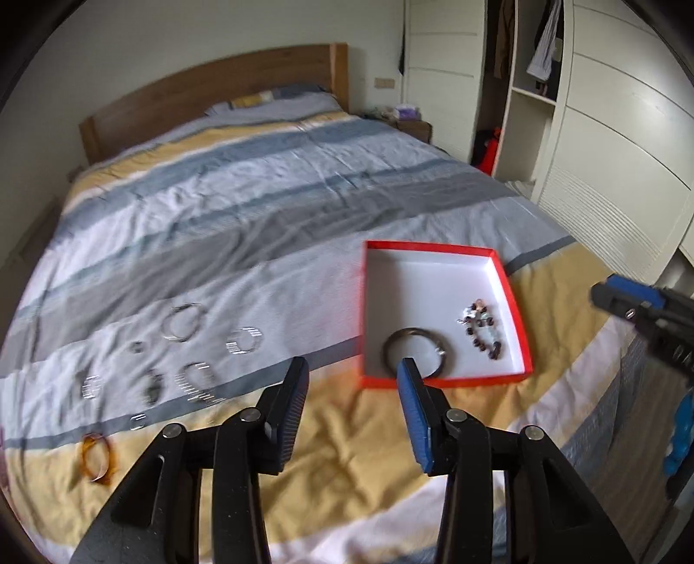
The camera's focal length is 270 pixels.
[request] Report the depth value at the red box at column 512, row 299. Measure in metres. Digits only.
[reply] 0.320
[request] Looking at this photo, what's the depth of the spot at column 192, row 159, in metres? Digits only.
[reply] 0.861
[request] Distance from the spot at column 407, row 74 to the red box at column 512, row 299, in metres? Digits only.
[reply] 2.074
[request] Which is farther away in this picture, the spot at column 407, row 74 or the spot at column 581, row 273?
[reply] spot at column 407, row 74
[request] In this picture, how far from the camera is the spot at column 249, row 364, in metres? Digits only.
[reply] 0.299
[request] Estimate the distance from the camera to the spot at column 226, row 254. Measure in metres. Digits only.
[reply] 0.437
[request] How far back from the lens is the spot at column 489, row 85, in metres? Digits only.
[reply] 1.058
[request] What's the length of the vector from the spot at column 581, row 273 to the spot at column 489, row 85, in metres? Digits only.
[reply] 1.419
